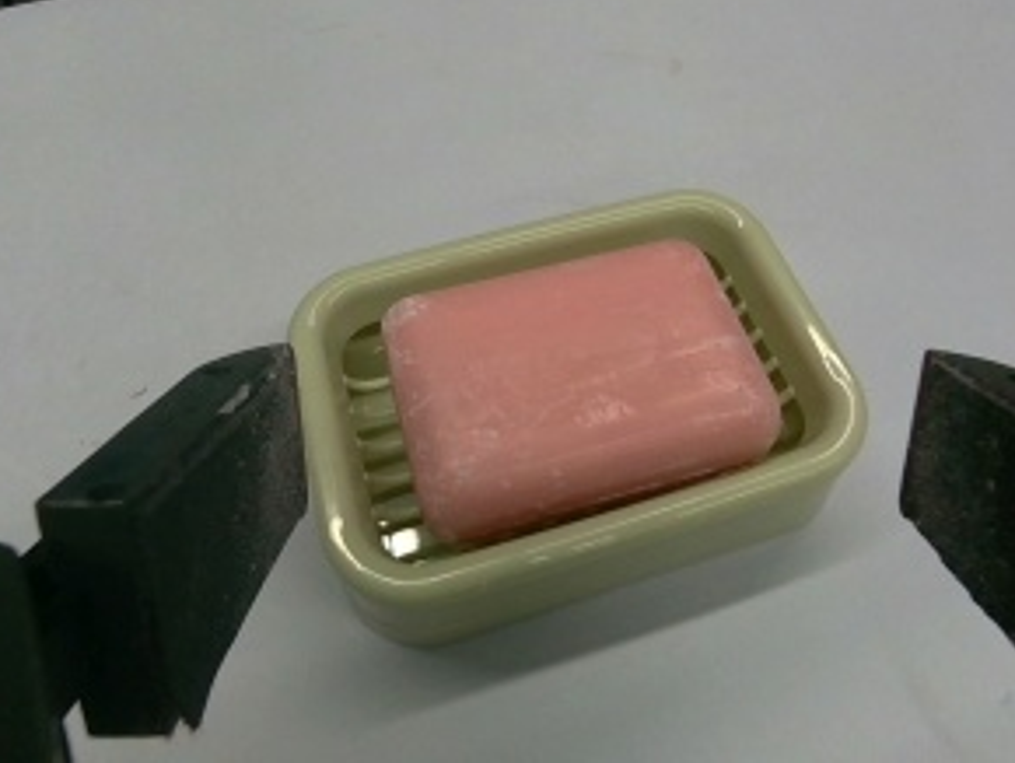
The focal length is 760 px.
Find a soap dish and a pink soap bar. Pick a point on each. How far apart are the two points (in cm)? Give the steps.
Soap dish: pixel (432, 593), depth ≈ 14.8 cm
Pink soap bar: pixel (586, 397), depth ≈ 15.5 cm
Offset in the image plane ≈ 4.8 cm
Depth offset = 15.5 - 14.8 = 0.7 cm
Straight-line distance = √(offset in the image plane² + depth offset²) = √(4.8² + 0.7²) = 4.9 cm
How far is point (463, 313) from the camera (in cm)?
16.4
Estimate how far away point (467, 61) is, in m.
0.276
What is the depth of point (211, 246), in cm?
23.1
